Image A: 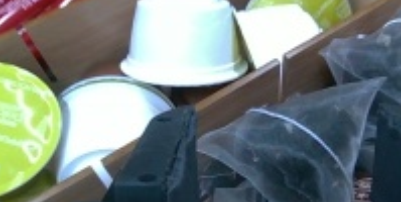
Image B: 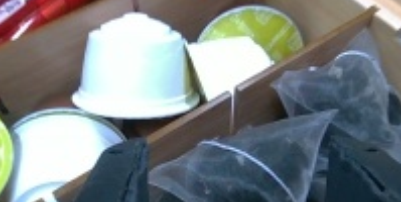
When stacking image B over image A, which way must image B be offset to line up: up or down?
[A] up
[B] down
[A]
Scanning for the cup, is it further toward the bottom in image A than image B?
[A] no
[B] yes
[A]
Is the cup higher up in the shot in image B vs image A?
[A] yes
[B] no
[B]
